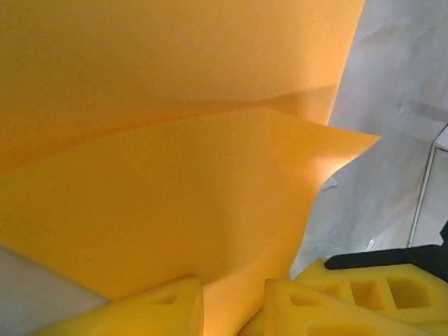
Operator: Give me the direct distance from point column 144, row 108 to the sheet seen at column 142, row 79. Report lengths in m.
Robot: Approx. 0.005 meters.
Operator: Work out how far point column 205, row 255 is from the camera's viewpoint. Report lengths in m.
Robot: Approx. 0.093 meters.
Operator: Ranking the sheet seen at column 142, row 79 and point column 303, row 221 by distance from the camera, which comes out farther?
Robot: Point column 303, row 221.
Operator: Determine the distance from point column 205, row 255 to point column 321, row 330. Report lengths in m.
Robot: Approx. 0.031 meters.
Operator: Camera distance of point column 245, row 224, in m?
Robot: Approx. 0.099 meters.
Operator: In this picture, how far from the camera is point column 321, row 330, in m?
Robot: Approx. 0.072 meters.
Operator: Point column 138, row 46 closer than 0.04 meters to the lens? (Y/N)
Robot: N.
